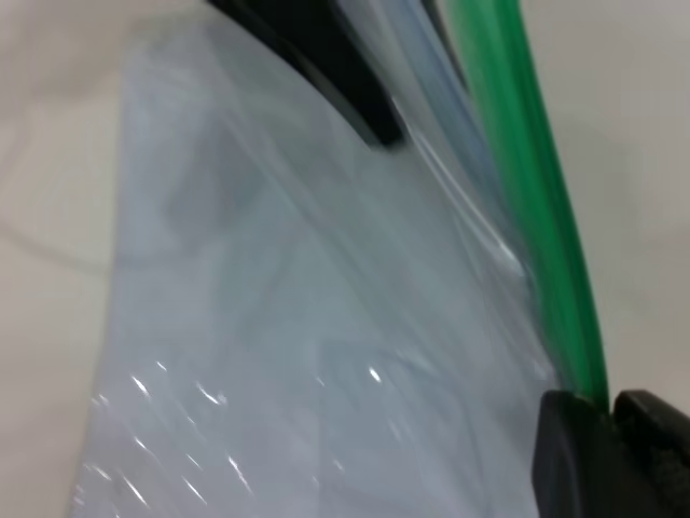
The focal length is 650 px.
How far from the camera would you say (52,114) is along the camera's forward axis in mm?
314

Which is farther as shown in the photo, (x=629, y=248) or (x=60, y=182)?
(x=60, y=182)

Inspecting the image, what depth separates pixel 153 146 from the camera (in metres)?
0.30

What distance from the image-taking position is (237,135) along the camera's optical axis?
29.0 cm

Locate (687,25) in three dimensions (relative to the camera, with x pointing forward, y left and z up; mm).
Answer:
(278, -147, 101)

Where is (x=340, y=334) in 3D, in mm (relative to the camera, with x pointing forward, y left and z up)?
(265, 0, -28)

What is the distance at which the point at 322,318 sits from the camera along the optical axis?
0.27m

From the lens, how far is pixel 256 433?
0.26m

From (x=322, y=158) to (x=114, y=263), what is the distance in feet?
0.33

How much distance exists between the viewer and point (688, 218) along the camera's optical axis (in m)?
0.26

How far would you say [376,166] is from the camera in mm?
277

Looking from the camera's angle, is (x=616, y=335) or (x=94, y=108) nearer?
(x=616, y=335)

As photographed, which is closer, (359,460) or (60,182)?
(359,460)

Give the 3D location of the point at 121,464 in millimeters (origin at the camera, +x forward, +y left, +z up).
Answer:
(263, 87, -80)

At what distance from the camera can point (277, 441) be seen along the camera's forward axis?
0.844 feet

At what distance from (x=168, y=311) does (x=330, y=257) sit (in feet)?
0.24

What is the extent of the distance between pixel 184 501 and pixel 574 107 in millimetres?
223

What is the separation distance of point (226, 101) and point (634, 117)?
0.566 feet

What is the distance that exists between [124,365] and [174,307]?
31 millimetres

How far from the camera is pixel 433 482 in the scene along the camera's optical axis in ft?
0.80

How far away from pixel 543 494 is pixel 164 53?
0.865 feet
